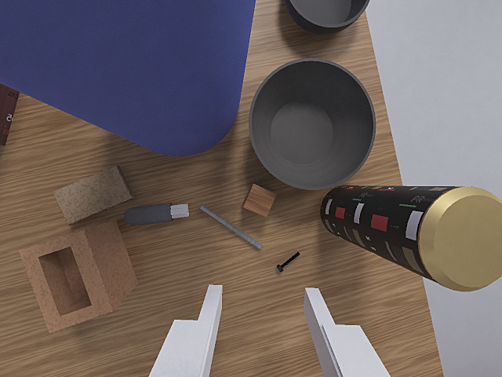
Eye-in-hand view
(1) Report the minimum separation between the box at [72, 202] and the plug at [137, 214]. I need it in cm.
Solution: 0.8cm
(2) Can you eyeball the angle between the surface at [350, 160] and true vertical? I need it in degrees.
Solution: 30°
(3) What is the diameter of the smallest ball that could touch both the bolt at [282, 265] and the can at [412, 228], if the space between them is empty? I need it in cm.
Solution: 3.7cm
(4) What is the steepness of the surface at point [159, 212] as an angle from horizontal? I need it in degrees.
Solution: 2°
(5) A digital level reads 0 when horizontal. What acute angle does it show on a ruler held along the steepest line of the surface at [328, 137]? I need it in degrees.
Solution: 1°
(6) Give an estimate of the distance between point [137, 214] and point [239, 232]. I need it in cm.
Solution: 9.5cm
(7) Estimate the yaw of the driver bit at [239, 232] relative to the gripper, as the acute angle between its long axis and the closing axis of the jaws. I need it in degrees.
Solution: 33°
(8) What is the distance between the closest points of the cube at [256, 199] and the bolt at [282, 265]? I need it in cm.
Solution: 5.1cm
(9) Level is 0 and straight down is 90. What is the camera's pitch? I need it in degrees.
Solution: 84°
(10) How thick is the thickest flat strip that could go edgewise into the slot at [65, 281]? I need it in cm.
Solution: 2.3cm
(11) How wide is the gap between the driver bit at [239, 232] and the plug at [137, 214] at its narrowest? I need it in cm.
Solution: 1.0cm
